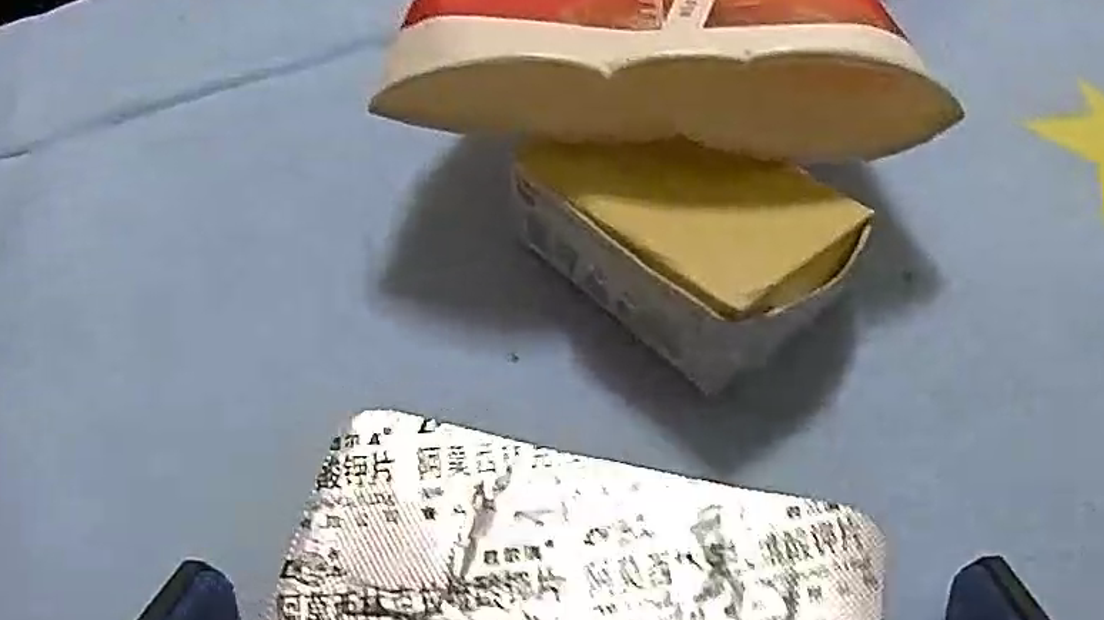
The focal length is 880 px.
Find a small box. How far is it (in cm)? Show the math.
Location: (588, 204)
Edge pixels: (609, 310), (736, 158)
Apparent span = sqrt((736 - 609)^2 + (310 - 158)^2) = 198 px
Real span ≈ 3.2 cm
Distance from the camera = focal length * real span / apparent span = 880 * 3.2 / 198 = 14.2 cm
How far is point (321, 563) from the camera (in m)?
0.109
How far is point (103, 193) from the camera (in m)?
0.166
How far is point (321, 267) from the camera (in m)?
0.152
